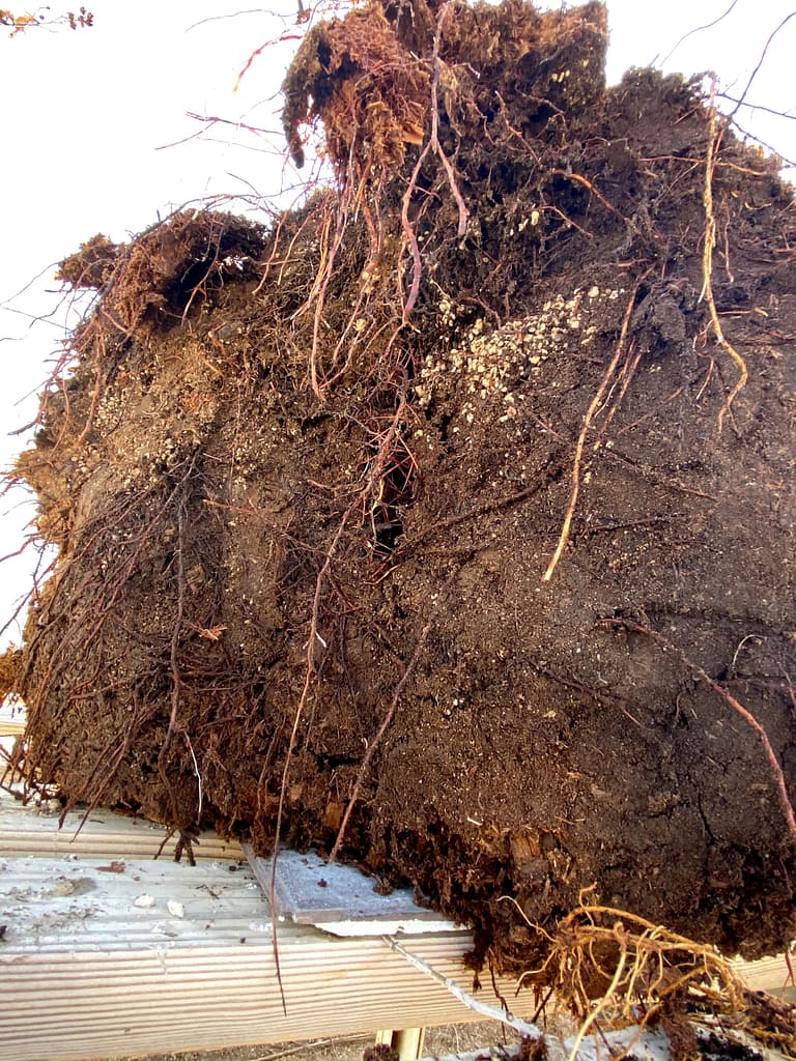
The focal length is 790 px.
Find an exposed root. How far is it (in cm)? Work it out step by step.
Position in the image: (707, 266)
Edges: (710, 101), (719, 429)
Size in pixels = sqrt((719 - 710)^2 + (429 - 101)^2) = 328 px
Actual size ≈ 16.0 cm
Depth = focal length * actual size / size in pixels = 790 * 16.0 / 328 = 38.5 cm
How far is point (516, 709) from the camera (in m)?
0.456
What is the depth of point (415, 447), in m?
0.532
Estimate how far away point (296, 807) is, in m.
0.520
